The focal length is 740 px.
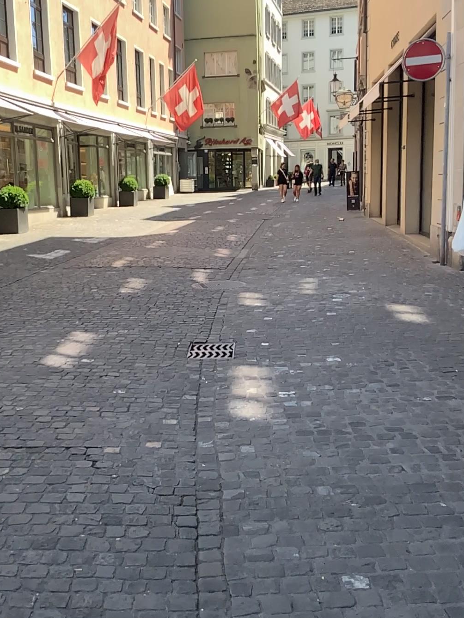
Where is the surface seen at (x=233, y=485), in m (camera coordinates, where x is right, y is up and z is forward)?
(0.01, -0.80, 3.36)

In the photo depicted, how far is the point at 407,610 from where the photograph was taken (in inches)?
94.4

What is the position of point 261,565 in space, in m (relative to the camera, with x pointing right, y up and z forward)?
(0.10, -0.92, 2.69)

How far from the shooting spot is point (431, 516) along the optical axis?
300cm

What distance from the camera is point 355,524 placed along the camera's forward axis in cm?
297

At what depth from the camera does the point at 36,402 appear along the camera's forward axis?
4527mm

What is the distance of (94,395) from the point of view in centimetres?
471

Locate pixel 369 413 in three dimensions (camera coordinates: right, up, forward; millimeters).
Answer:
(779, -592, 4281)

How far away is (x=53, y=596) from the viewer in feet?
8.07

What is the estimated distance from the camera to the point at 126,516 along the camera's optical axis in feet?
10.0

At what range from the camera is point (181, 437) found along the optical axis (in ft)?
13.1

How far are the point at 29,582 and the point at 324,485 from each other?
1.37m

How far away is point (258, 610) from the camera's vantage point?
2418mm
